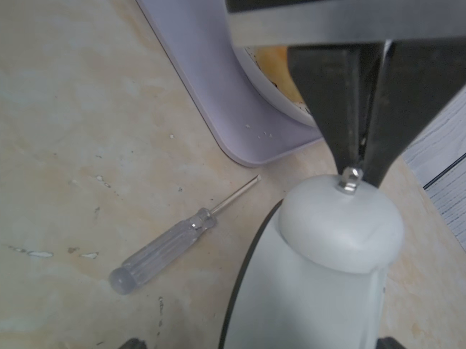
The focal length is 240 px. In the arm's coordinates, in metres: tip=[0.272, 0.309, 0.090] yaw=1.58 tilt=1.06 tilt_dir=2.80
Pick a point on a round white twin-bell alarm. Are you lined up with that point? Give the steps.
Round white twin-bell alarm: pixel (300, 302)
Where the gripper would land, going straight down: (262, 341)
Error right in the image ≈ 0.002 m
Error up in the image ≈ 0.011 m
Image right, in the arm's axes = (cos(yaw), sin(yaw)) = (cos(1.58), sin(1.58)) = (-0.009, 1.000)
Image up, in the arm's axes = (-sin(yaw), cos(yaw)) = (-1.000, -0.009)
Move = error right * image right + error up * image up = 0.002 * (-0.009, 1.000) + 0.011 * (-1.000, -0.009) = (-0.011, 0.002) m
Goal = tip + move = (0.272, 0.309) + (-0.011, 0.002) = (0.261, 0.311) m
Length of the move = sqrt((-0.011)^2 + 0.002^2) = 0.011 m
Lined up (within 0.02 m)? 0.011 < 0.02, so yes
